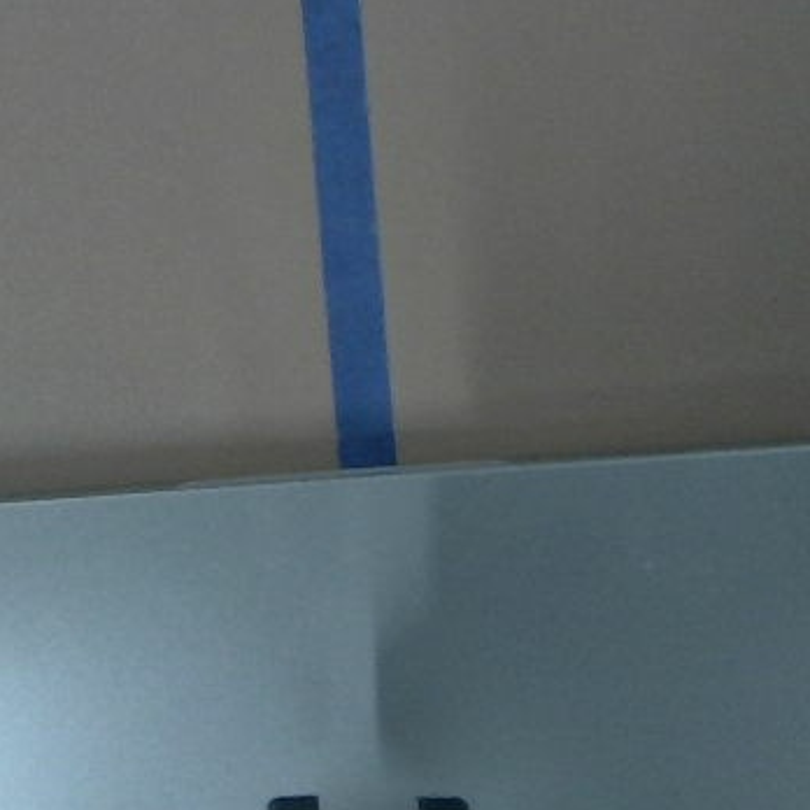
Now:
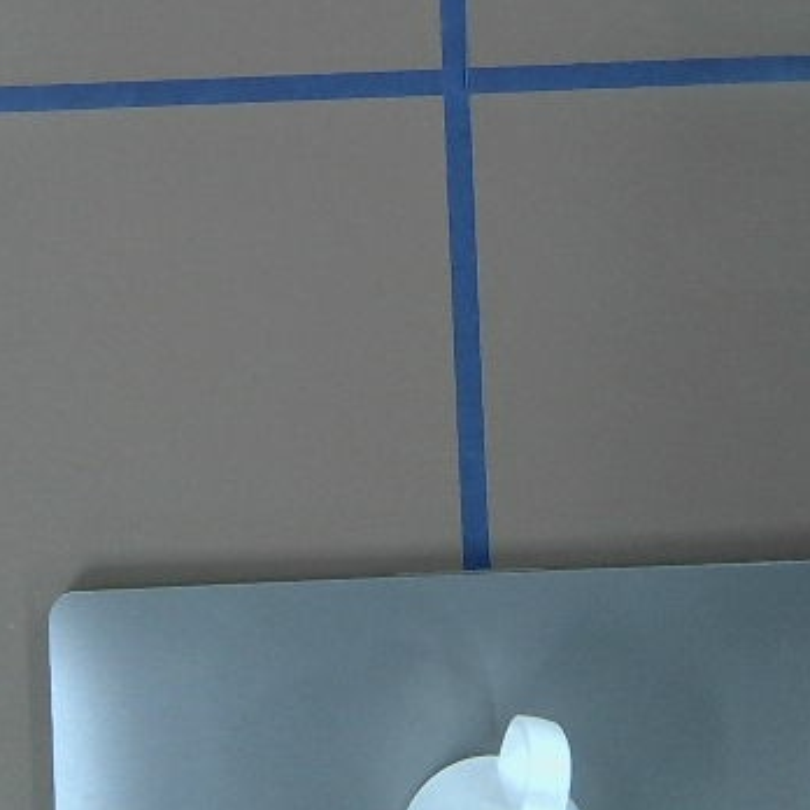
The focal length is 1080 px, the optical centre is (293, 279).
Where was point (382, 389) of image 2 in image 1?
[160, 99]
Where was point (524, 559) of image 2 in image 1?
[475, 443]
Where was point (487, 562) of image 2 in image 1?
[396, 450]
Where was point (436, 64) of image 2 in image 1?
out of view
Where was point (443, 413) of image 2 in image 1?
[289, 141]
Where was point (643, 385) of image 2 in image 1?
[724, 55]
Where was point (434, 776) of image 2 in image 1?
out of view
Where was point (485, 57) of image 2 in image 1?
out of view
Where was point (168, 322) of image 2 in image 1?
out of view
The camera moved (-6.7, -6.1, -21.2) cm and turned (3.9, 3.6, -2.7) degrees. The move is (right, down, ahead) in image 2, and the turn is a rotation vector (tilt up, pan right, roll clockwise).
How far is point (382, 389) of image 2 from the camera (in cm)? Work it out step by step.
Same point in image 1: (160, 99)
Lens distortion: small
Without the rotation = (160, 99) rotated by (-3.9, -3.6, 2.7) degrees = (99, 165)
Parallax in x = 99 - 382 = -283 px
Pixels from centre = 99 - 293 = -194 px
Depth = (focal length × move right - pixels from centre × move ahead) / parallax = (1080 × (-6.7) - (-194) × (-21.2)) / (-283) = (-7236 - 4112.8) / (-283) = -11348.8 / (-283) = 40.1 cm
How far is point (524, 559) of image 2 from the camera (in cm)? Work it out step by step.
Same point in image 1: (475, 443)
Lens distortion: small
Without the rotation = (475, 443) rotated by (-3.9, -3.6, 2.7) degrees = (398, 524)
Parallax in x = 398 - 524 = -126 px
Pixels from centre = 398 - 293 = 105 px
Depth = (focal length × move right - pixels from centre × move ahead) / parallax = (1080 × (-6.7) - 105 × (-21.2)) / (-126) = (-7236 - (-2226)) / (-126) = -5010 / (-126) = 39.8 cm
